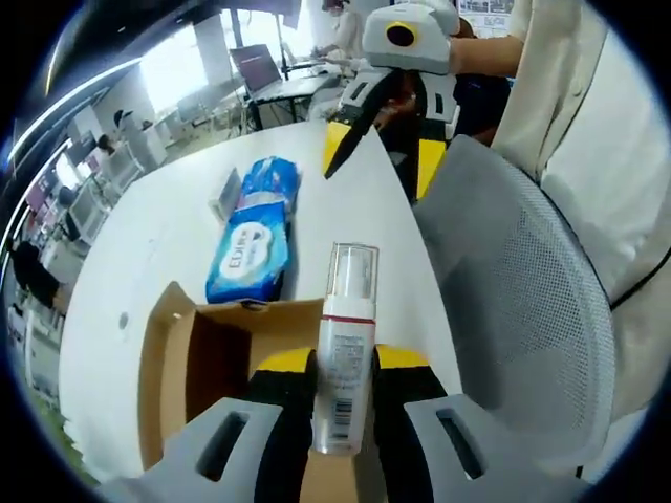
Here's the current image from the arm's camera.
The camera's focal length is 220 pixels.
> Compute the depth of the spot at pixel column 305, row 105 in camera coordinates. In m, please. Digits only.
1.763
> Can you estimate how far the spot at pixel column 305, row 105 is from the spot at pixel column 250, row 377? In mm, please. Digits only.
2184
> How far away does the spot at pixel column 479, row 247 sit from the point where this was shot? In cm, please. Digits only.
25.2
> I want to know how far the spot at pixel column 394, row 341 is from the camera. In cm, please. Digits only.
24.4
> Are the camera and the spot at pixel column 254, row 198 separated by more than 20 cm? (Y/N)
Y
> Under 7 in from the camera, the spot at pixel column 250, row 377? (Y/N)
N
